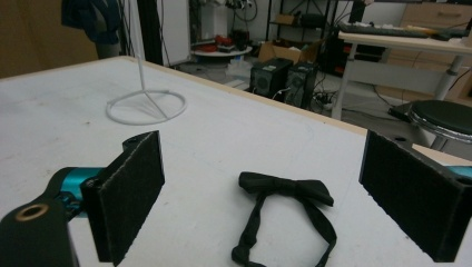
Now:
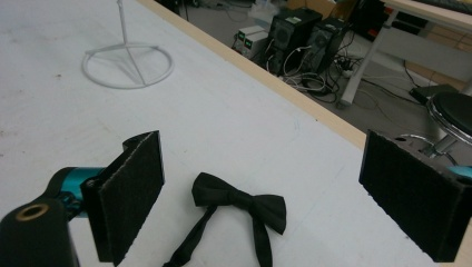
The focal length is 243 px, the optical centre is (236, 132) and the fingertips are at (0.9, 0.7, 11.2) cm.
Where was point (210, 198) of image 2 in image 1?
[259, 184]
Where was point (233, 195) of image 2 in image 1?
[277, 181]
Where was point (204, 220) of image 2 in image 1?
[257, 209]
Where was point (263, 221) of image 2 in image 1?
[311, 200]
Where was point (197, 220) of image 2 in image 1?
[251, 210]
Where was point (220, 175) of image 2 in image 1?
[260, 171]
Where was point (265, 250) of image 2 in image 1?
[323, 222]
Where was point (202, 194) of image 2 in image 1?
[249, 183]
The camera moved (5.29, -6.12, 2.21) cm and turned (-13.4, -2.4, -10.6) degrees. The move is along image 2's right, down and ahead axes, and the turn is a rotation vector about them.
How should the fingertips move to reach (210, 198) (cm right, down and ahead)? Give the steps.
In image 1: (259, 184)
Lens distortion: small
With the camera's turn undone = (259, 184) rotated by (13.4, 2.4, 10.6) degrees = (264, 131)
Parallax in y = 131 - 198 = -67 px
Pixels from centre = 131 - 132 = -1 px
Depth = (focal length * move down - pixels from centre * move ahead) / parallax = (243 * (-6.12) - (-1) * 2.21) / (-67) = (-1487.16 - (-2.21)) / (-67) = -1484.95 / (-67) = 22.2 cm
Right of the camera = (x - centre x) * depth / focal length = (210 - 236) * 22.2 / 243 = -2.4 cm
Down from the camera = (y - centre y) * depth / focal length = (198 - 132) * 22.2 / 243 = 6.0 cm
Offset = (right, down, depth) - fingertips = (-2.4, 6.0, 22.2) - (0.9, 0.7, 11.2) = (-3.3, 5.3, 11.0) cm
Between the fingers? no
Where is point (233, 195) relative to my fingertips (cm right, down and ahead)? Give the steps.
In image 1: (277, 181)
Lens distortion: small
With the camera's turn undone = (277, 181) rotated by (13.4, 2.4, 10.6) degrees = (282, 131)
Parallax in y = 131 - 195 = -64 px
Pixels from centre = 131 - 132 = -1 px
Depth = (focal length * move down - pixels from centre * move ahead) / parallax = (243 * (-6.12) - (-1) * 2.21) / (-64) = (-1487.16 - (-2.21)) / (-64) = -1484.95 / (-64) = 23.2 cm
Right of the camera = (x - centre x) * depth / focal length = (233 - 236) * 23.2 / 243 = -0.3 cm
Down from the camera = (y - centre y) * depth / focal length = (195 - 132) * 23.2 / 243 = 6.0 cm
Offset = (right, down, depth) - fingertips = (-0.3, 6.0, 23.2) - (0.9, 0.7, 11.2) = (-1.2, 5.3, 12.0) cm
Between the fingers? no
